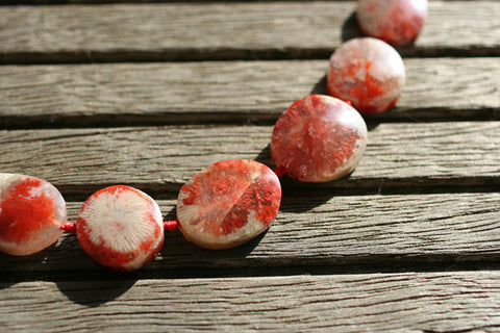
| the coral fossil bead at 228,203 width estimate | 1.8 centimeters |
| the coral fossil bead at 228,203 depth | 14.7 centimeters |
